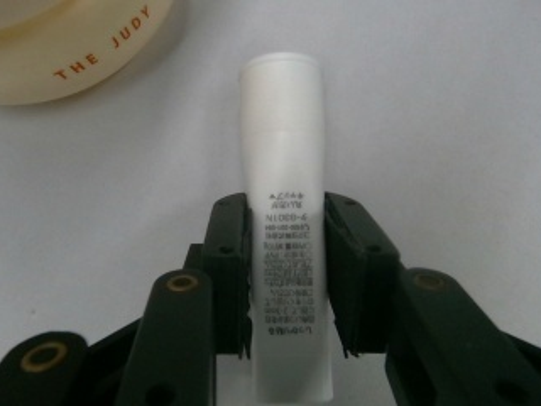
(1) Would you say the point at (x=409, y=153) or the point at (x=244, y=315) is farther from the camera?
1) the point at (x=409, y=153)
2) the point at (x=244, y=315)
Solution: 1)
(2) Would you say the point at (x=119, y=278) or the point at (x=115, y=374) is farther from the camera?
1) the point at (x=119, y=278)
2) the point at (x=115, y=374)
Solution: 1)
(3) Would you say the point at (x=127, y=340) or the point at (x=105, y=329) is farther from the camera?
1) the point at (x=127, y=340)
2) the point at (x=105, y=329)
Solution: 2)
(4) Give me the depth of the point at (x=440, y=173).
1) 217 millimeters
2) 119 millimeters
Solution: 2)
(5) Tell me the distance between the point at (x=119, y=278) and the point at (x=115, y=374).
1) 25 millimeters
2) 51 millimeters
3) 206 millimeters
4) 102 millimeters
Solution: 2)
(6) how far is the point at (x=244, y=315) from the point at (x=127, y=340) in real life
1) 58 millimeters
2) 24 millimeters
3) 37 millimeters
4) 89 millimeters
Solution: 2)
